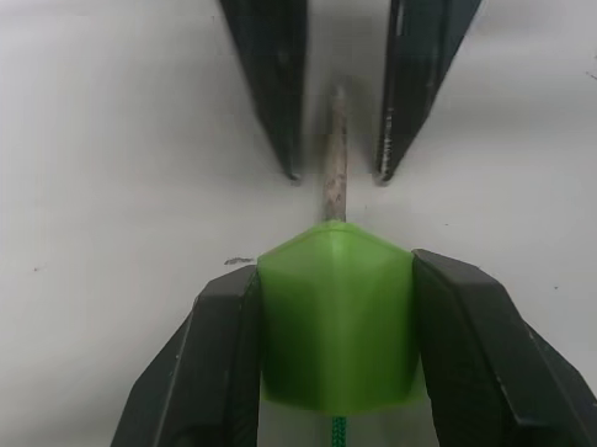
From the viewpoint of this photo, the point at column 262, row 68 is 9.2 cm away.
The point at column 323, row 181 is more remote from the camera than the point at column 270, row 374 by 2.4 cm.
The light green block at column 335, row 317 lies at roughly 7.8 cm from the camera.
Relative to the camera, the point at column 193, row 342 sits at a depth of 6.8 cm.
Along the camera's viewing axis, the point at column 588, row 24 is 12.2 cm out.
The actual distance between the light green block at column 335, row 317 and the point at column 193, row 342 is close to 2.3 cm.
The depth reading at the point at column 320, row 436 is 9.0 cm.
